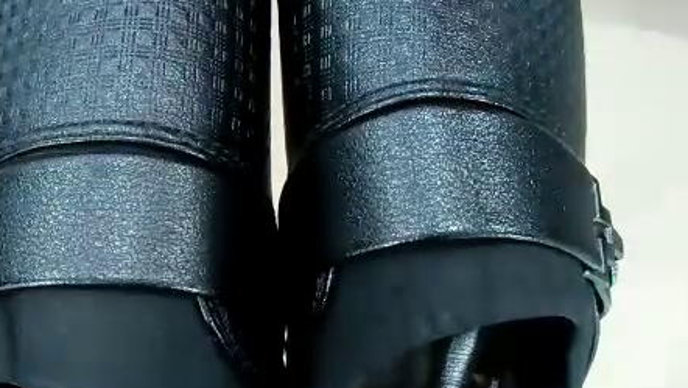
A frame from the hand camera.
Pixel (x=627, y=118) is 0.000 meters above the table.
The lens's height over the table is 0.321 meters.
